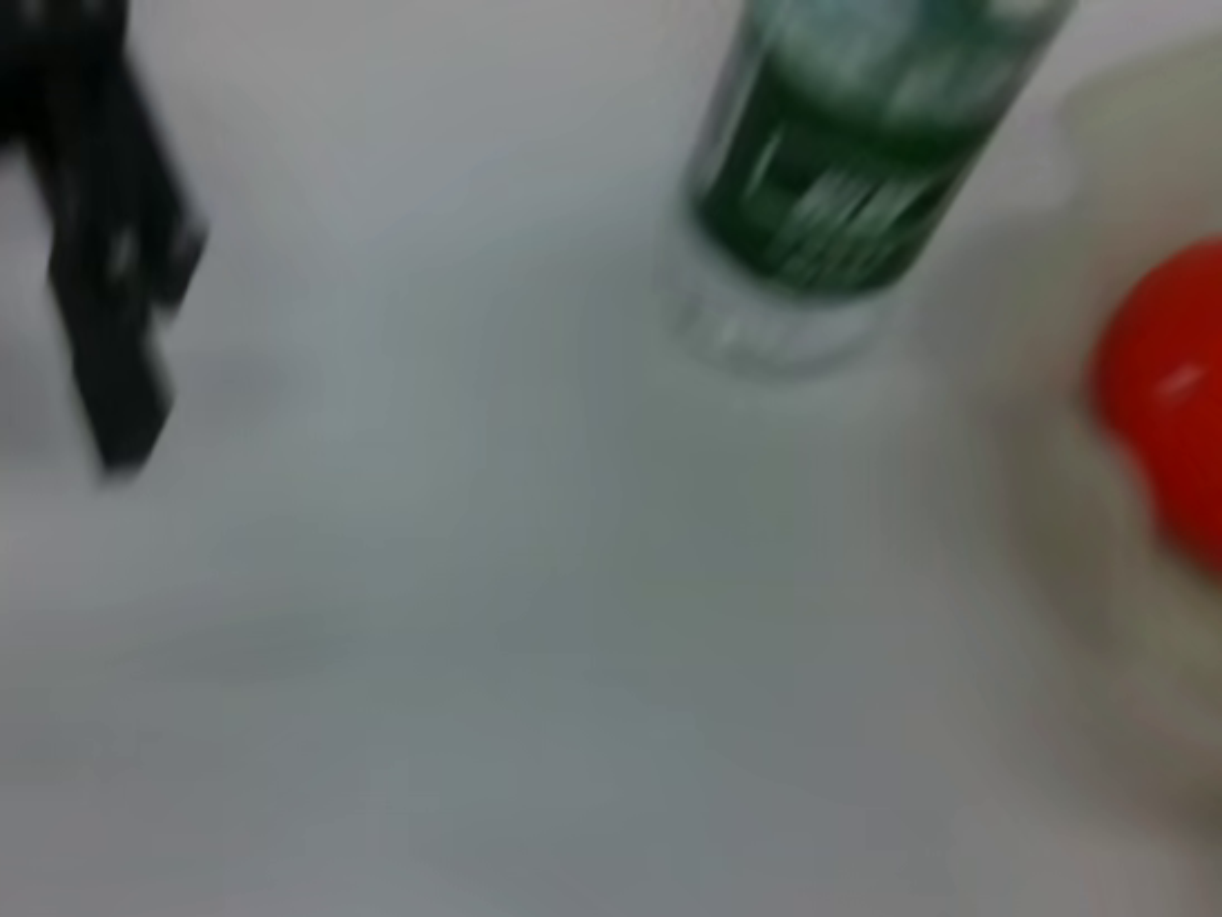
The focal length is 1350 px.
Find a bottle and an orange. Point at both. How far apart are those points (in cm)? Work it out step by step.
Bottle: at (844, 181), depth ~ 28.0 cm
Orange: at (1167, 380), depth ~ 30.4 cm
Offset across the image ~ 8.7 cm
Depth offset = 30.4 - 28.0 = 2.4 cm
Total distance = sqrt(offset across the image**2 + depth offset**2) = sqrt(8.7**2 + 2.4**2) = 9.0 cm
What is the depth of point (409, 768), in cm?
28.7
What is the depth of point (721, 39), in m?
0.413
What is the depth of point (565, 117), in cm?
38.8
